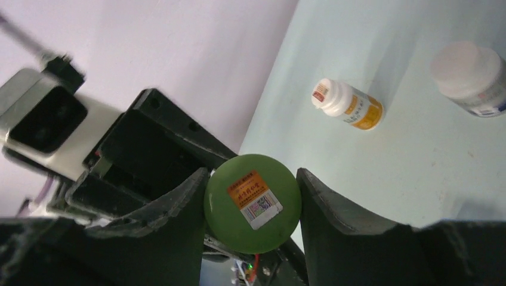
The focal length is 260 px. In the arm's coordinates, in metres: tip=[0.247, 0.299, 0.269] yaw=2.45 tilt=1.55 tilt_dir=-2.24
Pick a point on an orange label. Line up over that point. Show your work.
Orange label: pixel (250, 187)
Where the gripper would land: (463, 241)
Gap right in the image ≈ 0.011 m, after correcting for the viewing angle (in raw pixels, the point is left of the landing spot)
Gap up in the image ≈ -0.017 m, after correcting for the viewing angle (in raw pixels, the point is above the landing spot)
Image right, in the arm's axes = (cos(yaw), sin(yaw)) = (cos(2.45), sin(2.45)) = (-0.770, 0.638)
Image up, in the arm's axes = (-sin(yaw), cos(yaw)) = (-0.638, -0.770)
Move = gap right * image right + gap up * image up = 0.011 * (-0.770, 0.638) + (-0.017) * (-0.638, -0.770) = (0.002, 0.020) m
New position = tip + move = (0.247, 0.299) + (0.002, 0.020) = (0.249, 0.319) m
Distance to move = sqrt(0.002^2 + 0.020^2) = 0.02010 m
Lined up already (within 0.02 m)? 0.02010 >= 0.02, so no
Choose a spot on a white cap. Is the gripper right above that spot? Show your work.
White cap: pixel (464, 67)
Where the gripper would land: (463, 241)
Gap right in the image ≈ 0.093 m
Gap up in the image ≈ 0.107 m
Image right, in the arm's axes = (cos(yaw), sin(yaw)) = (cos(2.45), sin(2.45)) = (-0.770, 0.638)
Image up, in the arm's axes = (-sin(yaw), cos(yaw)) = (-0.638, -0.770)
Move = gap right * image right + gap up * image up = 0.093 * (-0.770, 0.638) + 0.107 * (-0.638, -0.770) = (-0.140, -0.023) m
New position = tip + move = (0.247, 0.299) + (-0.140, -0.023) = (0.107, 0.276) m
Distance to move = sqrt((-0.140)^2 + (-0.023)^2) = 0.142 m
Lined up (within 0.02 m)? 0.142 >= 0.02, so no
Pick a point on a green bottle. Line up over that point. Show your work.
Green bottle: pixel (252, 204)
Where the gripper would land: (463, 241)
Gap right in the image ≈ 0.010 m, after correcting for the viewing angle (in raw pixels, the point is left of the landing spot)
Gap up in the image ≈ -0.024 m, after correcting for the viewing angle (in raw pixels, the point is above the landing spot)
Image right, in the arm's axes = (cos(yaw), sin(yaw)) = (cos(2.45), sin(2.45)) = (-0.770, 0.638)
Image up, in the arm's axes = (-sin(yaw), cos(yaw)) = (-0.638, -0.770)
Move = gap right * image right + gap up * image up = 0.010 * (-0.770, 0.638) + (-0.024) * (-0.638, -0.770) = (0.008, 0.025) m
New position = tip + move = (0.247, 0.299) + (0.008, 0.025) = (0.255, 0.324) m
Distance to move = sqrt(0.008^2 + 0.025^2) = 0.026 m
Lined up already (within 0.02 m)? 0.026 >= 0.02, so no
